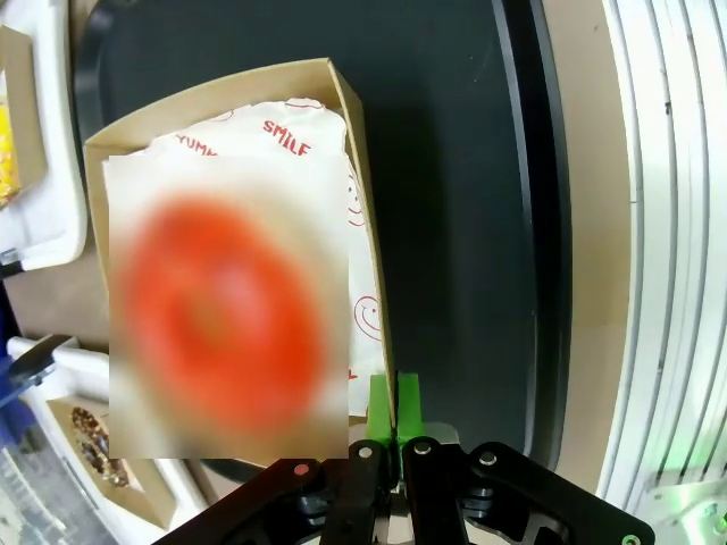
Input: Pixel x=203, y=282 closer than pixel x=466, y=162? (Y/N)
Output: Y
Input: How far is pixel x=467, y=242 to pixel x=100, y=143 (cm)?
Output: 16cm
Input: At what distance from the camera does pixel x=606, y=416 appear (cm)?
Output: 17cm
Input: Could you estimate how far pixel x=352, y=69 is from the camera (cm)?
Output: 16cm
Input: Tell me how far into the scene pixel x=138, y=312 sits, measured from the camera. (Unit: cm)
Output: 15cm
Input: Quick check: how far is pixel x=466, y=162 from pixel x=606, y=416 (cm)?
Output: 14cm
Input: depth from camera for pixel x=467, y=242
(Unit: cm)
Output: 17cm
